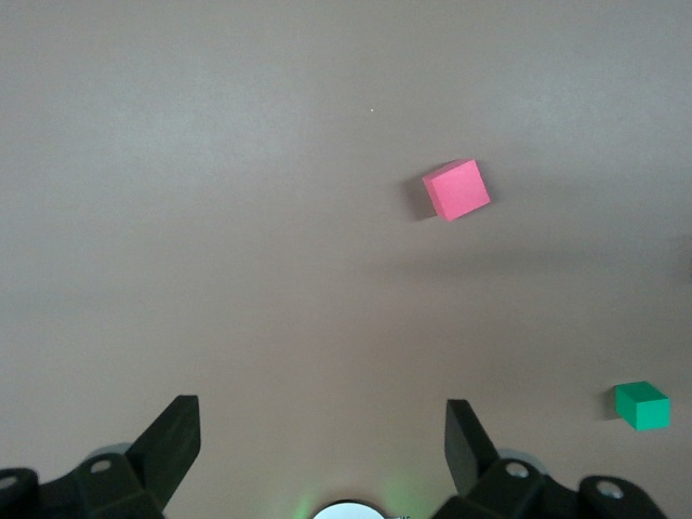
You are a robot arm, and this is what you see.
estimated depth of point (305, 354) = 64.5 centimetres
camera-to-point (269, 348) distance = 64.2 centimetres
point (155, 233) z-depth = 59.7 centimetres
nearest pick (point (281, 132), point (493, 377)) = point (281, 132)
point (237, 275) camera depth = 61.3 centimetres
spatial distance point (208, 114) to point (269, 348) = 34.7 centimetres
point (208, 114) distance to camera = 55.8 centimetres
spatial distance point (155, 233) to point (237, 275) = 13.0 centimetres
